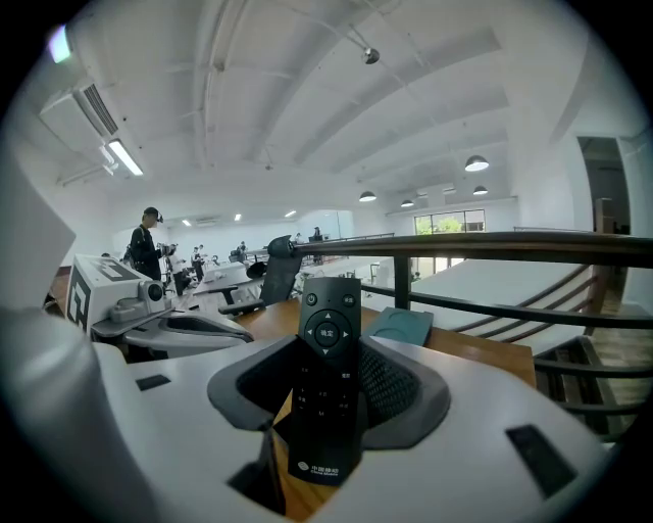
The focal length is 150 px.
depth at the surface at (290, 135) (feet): 9
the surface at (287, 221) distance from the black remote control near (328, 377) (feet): 17
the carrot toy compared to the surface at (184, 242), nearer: No carrot toy in this image.
